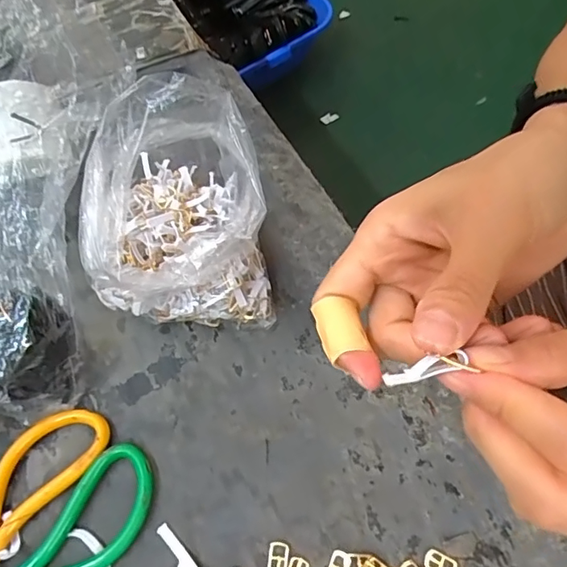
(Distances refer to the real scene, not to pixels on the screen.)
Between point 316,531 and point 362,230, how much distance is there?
0.206m

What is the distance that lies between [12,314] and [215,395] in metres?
0.143

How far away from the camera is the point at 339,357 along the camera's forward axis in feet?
0.599

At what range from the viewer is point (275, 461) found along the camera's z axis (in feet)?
1.088

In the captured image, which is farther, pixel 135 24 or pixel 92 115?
pixel 135 24

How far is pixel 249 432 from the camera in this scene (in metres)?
0.342

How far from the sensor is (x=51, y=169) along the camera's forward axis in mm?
374

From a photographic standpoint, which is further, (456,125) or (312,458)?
(456,125)

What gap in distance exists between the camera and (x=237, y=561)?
304 millimetres

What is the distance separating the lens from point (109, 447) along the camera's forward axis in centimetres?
33.6

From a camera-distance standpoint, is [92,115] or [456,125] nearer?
[92,115]

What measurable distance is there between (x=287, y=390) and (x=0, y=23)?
33.7 centimetres

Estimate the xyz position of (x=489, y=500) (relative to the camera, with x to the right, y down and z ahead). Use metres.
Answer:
(0.129, 0.136, 0.313)

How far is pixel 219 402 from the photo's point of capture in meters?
0.353

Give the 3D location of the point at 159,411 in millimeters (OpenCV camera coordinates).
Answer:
(-88, 91, 352)

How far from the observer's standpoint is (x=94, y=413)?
34.7 cm

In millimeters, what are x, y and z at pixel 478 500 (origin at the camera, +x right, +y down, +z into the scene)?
(123, 136, 313)

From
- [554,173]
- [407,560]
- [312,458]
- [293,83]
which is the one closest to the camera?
[554,173]

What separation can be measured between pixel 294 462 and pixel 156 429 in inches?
3.87

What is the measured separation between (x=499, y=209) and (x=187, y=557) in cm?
26.9

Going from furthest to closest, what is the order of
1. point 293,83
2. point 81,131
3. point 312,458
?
point 293,83 > point 81,131 > point 312,458

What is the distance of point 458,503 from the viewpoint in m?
0.312

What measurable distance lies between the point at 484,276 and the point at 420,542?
209 mm
